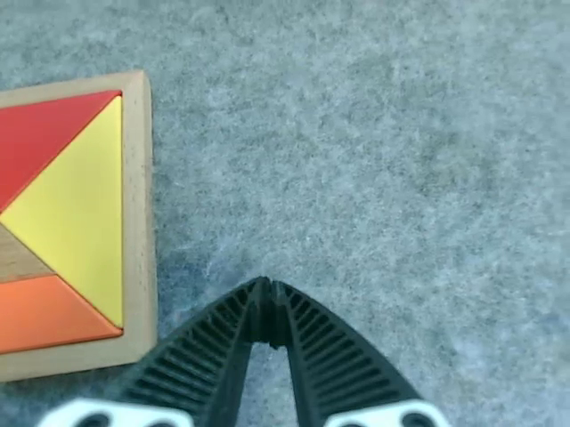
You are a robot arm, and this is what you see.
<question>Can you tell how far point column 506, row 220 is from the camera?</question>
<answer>About 15.5 cm</answer>
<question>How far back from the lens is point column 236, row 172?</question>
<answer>About 16.5 cm</answer>
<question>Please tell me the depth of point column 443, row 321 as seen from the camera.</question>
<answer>About 14.5 cm</answer>
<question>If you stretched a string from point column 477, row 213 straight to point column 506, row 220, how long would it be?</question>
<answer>About 1.1 cm</answer>
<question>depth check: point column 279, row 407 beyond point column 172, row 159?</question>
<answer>Nope</answer>
